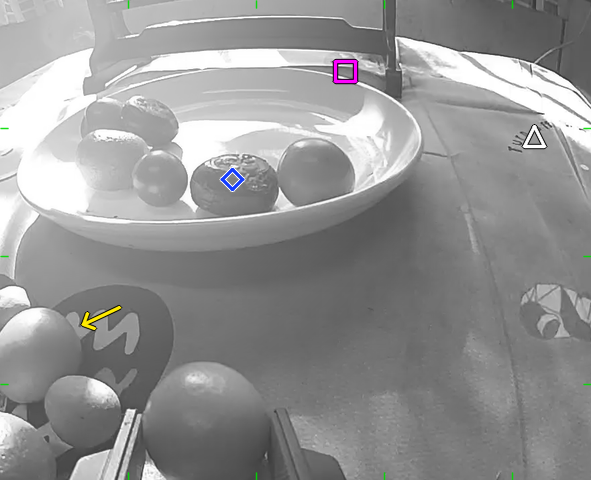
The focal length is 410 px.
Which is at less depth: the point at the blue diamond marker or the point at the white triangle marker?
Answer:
the point at the blue diamond marker
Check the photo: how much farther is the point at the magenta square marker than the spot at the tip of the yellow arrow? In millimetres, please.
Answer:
297 mm
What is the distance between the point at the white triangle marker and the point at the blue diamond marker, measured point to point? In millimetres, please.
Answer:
281 mm
